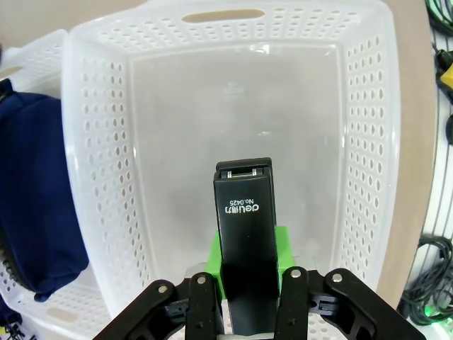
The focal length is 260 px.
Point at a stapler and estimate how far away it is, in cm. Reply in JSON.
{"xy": [244, 220], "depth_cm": 11.7}
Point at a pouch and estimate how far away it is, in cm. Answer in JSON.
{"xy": [35, 213], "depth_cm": 20.3}
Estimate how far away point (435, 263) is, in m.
0.361
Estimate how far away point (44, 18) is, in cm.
20.4
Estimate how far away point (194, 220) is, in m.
0.235
